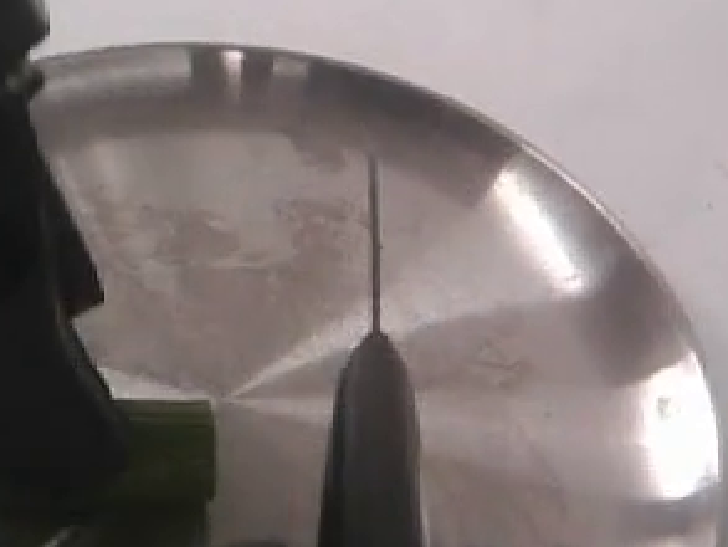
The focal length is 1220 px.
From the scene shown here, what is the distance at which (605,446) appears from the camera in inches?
12.62

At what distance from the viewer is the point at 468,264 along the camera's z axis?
0.36 metres

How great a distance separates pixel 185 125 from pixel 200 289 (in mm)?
65

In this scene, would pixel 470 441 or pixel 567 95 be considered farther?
pixel 567 95

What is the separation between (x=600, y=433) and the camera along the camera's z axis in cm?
32.3

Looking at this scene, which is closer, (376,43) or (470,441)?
(470,441)

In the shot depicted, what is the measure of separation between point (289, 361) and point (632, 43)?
0.20 meters

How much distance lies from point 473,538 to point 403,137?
0.465ft

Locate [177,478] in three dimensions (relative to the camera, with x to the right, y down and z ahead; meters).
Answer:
(-0.043, 0.047, 0.280)

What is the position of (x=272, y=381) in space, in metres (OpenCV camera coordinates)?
(-0.024, 0.028, 0.319)

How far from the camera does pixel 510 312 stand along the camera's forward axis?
34.7 centimetres

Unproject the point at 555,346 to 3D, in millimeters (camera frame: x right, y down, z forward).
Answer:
(53, 21, 341)

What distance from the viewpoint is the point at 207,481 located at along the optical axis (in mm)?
283

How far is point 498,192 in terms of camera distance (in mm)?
380

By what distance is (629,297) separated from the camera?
1.164ft

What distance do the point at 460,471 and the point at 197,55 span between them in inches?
6.27

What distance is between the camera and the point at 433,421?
0.32 m

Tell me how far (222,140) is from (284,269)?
0.05 metres

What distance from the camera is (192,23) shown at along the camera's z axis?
0.42 m

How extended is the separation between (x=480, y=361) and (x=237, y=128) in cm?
11.0

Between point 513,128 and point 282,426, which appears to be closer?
point 282,426
